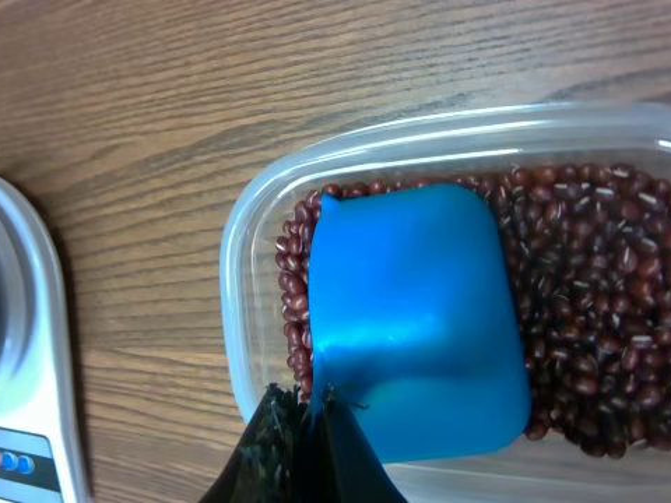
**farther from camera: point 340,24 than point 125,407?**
No

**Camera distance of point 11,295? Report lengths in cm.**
Roughly 23.6 centimetres

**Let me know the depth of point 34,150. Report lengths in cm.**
Roughly 27.1 centimetres

